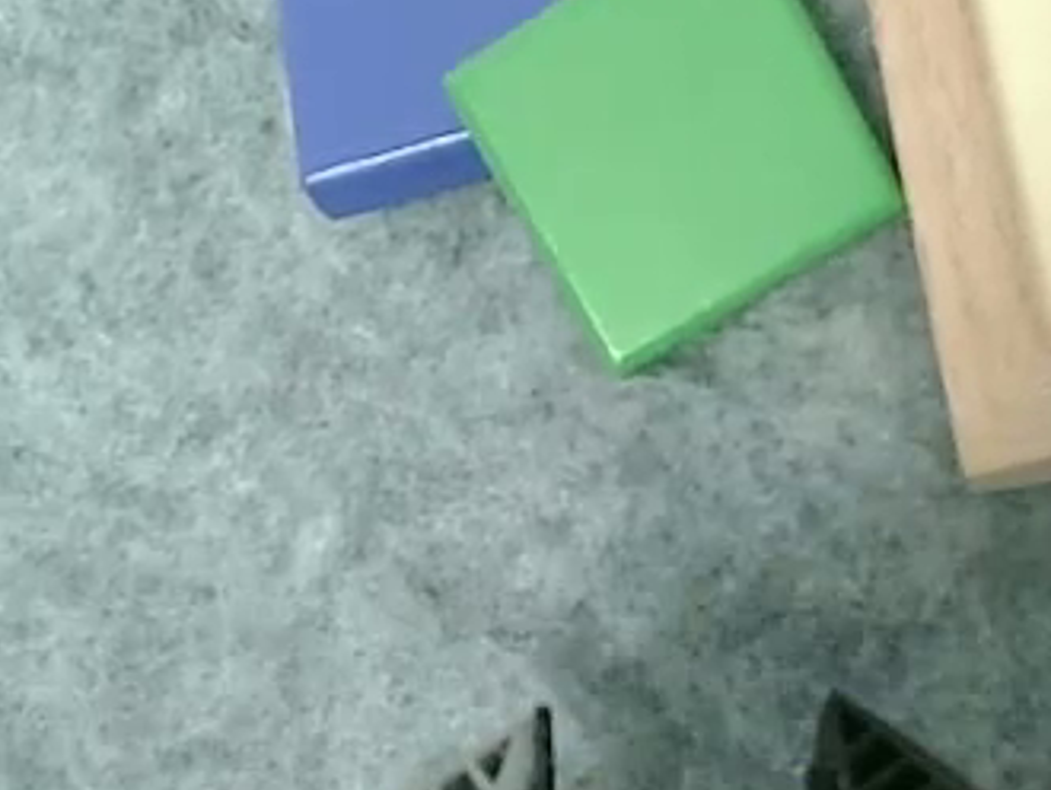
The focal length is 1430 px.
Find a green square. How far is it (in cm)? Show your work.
Pixel: (670, 125)
Edges: (532, 224), (823, 47)
Span in the image = √((823 - 532)² + (224 - 47)²) = 341 px
Physical span ≈ 3.4 cm
Distance = focal length · physical span / span in the image = 1430 · 3.4 / 341 = 14.3 cm
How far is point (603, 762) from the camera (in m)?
0.148
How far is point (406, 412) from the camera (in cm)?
15.9
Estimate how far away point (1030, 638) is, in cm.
14.0
